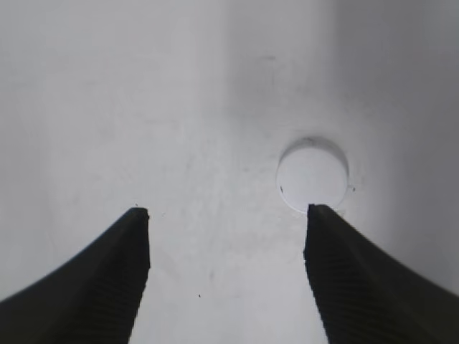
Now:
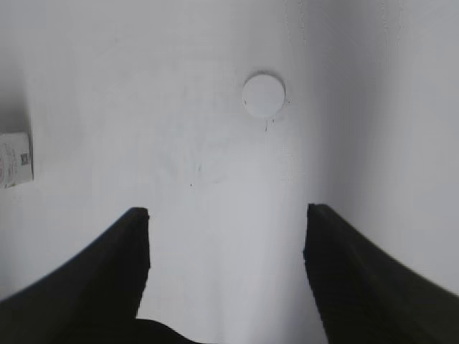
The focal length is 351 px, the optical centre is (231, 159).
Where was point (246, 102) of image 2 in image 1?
[281, 188]
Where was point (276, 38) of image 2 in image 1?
[332, 85]
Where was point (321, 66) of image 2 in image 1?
[415, 132]
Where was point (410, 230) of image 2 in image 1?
out of view
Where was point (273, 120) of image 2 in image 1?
hidden
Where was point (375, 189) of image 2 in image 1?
out of view
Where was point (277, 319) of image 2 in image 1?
out of view
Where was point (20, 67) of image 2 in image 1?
out of view
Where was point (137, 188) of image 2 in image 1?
hidden
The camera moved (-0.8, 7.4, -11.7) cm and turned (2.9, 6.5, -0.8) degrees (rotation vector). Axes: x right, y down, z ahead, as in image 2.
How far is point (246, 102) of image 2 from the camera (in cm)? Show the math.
Match in image 1: (281, 188)
Lens distortion: small
With the camera's turn undone = (281, 188) rotated by (-2.9, -6.5, 0.8) degrees = (240, 206)
Shift in y = 206 - 102 = 104 px
Pixels from centre = 206 - 159 = 47 px
Depth = (focal length * move down - pixels from centre * move ahead) / shift = (351 * 7.4 - 47 * (-11.7)) / 104 = (2597.4 - (-549.9)) / 104 = 3147.3 / 104 = 30.3 cm
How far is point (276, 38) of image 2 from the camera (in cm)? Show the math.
Match in image 1: (332, 85)
Lens distortion: small
With the camera's turn undone = (332, 85) rotated by (-2.9, -6.5, 0.8) degrees = (290, 106)
Shift in y = 106 - 38 = 68 px
Pixels from centre = 106 - 159 = -53 px
Depth = (focal length * move down - pixels from centre * move ahead) / shift = (351 * 7.4 - (-53) * (-11.7)) / 68 = (2597.4 - 620.1) / 68 = 1977.3 / 68 = 29.1 cm
